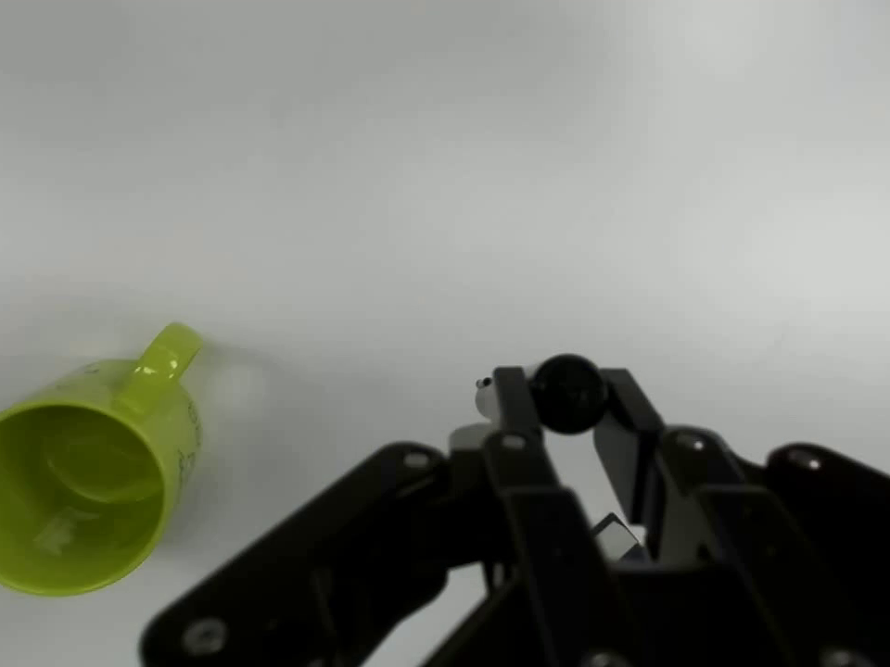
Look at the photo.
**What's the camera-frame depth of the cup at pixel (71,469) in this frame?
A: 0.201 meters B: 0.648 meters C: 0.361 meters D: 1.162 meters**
C

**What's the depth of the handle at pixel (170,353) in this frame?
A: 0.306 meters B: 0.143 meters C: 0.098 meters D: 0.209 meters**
A

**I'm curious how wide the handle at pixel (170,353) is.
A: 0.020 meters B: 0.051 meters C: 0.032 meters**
A

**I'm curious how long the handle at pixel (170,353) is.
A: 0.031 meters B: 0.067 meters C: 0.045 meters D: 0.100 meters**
C

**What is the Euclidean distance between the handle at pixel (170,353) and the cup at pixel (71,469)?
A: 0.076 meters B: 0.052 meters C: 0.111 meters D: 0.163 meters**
C

